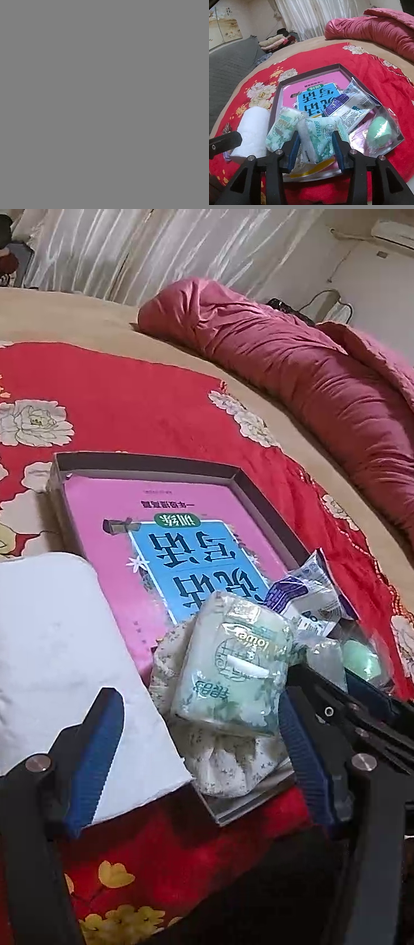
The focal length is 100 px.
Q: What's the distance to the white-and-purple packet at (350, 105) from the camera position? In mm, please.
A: Around 179 mm
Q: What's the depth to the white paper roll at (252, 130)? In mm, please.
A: Around 151 mm
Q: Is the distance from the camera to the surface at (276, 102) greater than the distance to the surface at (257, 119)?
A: Yes
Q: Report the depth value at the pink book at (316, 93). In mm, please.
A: Around 269 mm
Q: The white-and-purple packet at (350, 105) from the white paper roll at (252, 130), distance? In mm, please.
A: Around 193 mm
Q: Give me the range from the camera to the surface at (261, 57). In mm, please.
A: Around 1359 mm
